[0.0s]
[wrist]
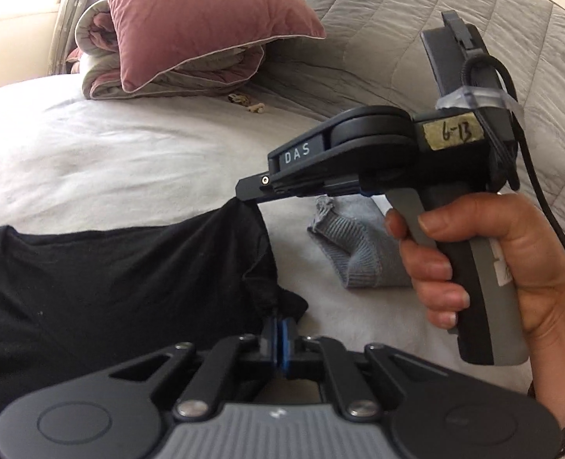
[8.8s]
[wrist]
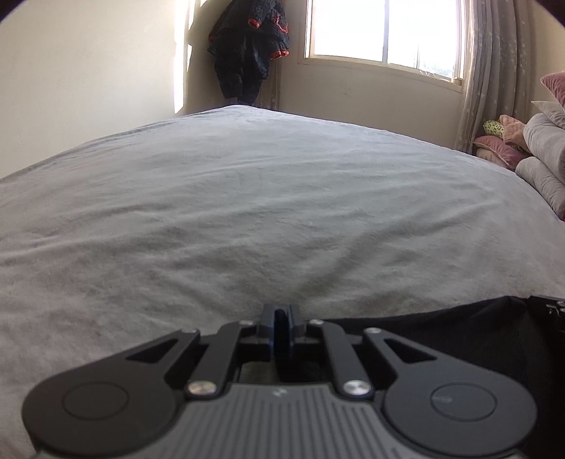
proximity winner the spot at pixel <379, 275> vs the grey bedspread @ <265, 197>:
the spot at pixel <379, 275>
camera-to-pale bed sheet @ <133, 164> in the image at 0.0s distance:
10.8 inches
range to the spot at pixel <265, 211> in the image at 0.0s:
10.4 inches
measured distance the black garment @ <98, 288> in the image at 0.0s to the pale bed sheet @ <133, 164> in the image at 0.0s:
7.0 inches
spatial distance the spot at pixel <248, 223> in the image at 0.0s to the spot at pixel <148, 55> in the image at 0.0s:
17.3 inches
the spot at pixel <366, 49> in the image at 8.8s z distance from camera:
67.5 inches
